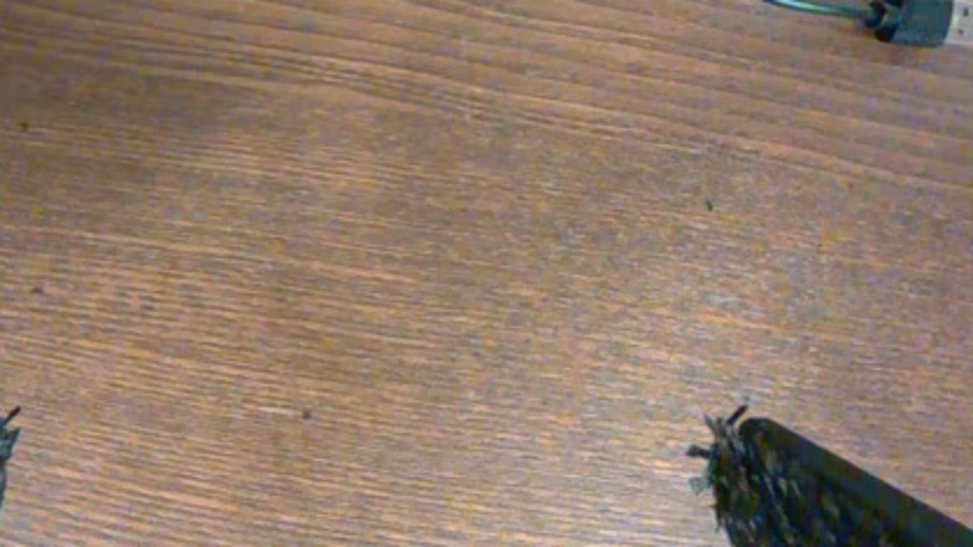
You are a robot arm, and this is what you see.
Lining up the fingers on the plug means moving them 15.3 cm to the right and 2.2 cm up.
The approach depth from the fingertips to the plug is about 13.8 cm.
